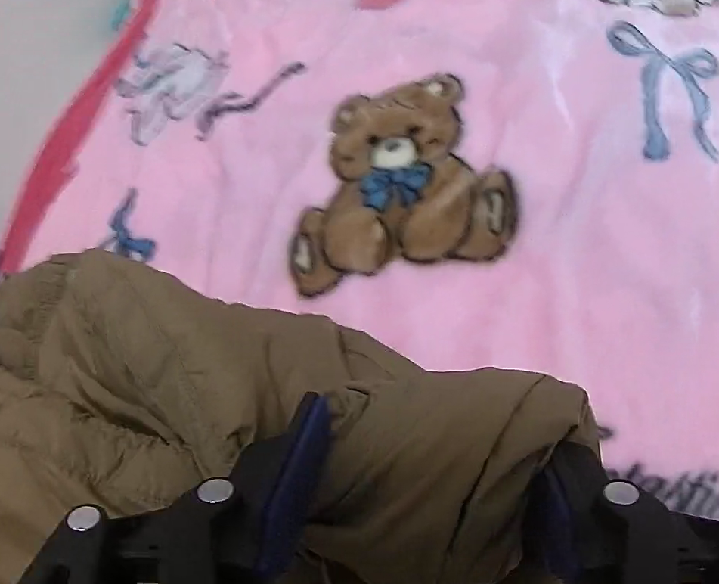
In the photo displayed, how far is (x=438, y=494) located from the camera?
0.091 m

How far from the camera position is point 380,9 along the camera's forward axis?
1.722 feet

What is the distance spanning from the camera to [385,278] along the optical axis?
1.131 ft

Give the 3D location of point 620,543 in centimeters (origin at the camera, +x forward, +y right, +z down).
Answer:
(5.8, 4.0, 4.0)

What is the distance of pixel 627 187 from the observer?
304 mm

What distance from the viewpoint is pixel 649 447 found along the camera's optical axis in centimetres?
22.6

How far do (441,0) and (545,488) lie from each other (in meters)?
0.574

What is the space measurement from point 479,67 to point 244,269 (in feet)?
0.963

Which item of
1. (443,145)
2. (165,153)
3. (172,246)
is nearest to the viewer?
(443,145)

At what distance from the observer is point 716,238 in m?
0.263

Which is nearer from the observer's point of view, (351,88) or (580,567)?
(580,567)

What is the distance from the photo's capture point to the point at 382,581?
0.313 feet

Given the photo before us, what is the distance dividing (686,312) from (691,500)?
0.402 ft

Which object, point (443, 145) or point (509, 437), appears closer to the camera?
point (509, 437)

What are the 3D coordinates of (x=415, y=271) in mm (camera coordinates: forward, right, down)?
(338, 40, -15)

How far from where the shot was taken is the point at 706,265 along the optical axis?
0.258 metres

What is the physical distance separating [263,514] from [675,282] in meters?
0.299

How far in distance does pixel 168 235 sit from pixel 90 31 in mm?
1010

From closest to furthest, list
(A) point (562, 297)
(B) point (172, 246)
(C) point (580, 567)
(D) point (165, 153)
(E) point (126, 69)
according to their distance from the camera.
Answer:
(C) point (580, 567)
(A) point (562, 297)
(B) point (172, 246)
(D) point (165, 153)
(E) point (126, 69)

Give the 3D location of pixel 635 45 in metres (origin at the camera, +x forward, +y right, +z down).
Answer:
(0.365, 0.270, -0.254)

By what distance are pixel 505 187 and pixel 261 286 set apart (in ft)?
0.692

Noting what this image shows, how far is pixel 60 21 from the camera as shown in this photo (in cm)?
88.9

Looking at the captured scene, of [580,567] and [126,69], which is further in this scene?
[126,69]
